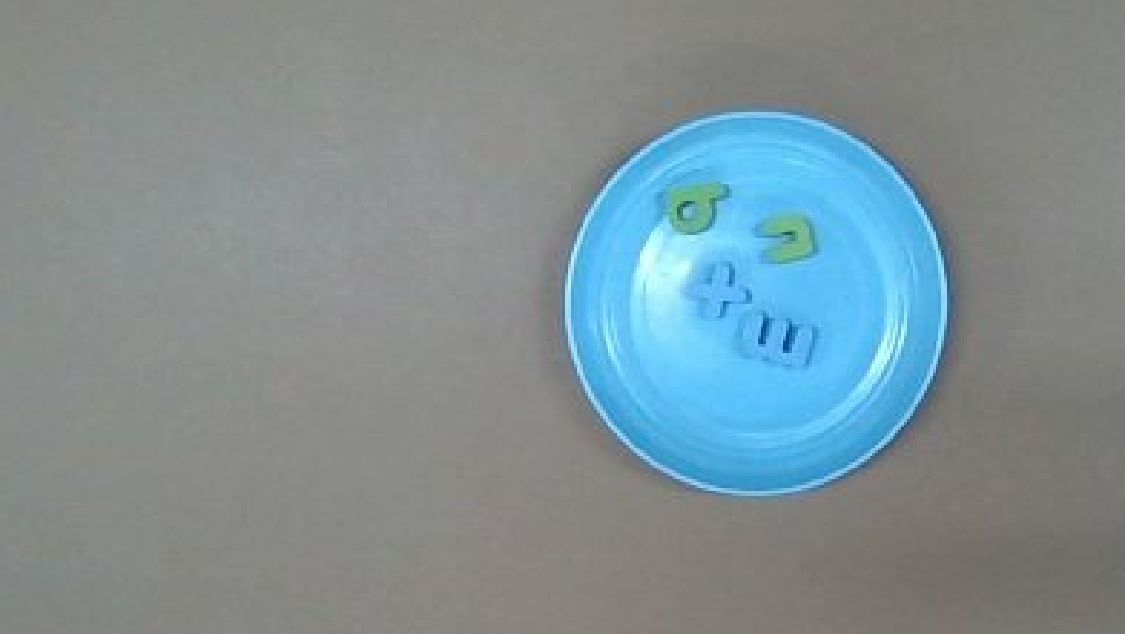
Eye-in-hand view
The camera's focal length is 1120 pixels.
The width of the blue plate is 8 in.
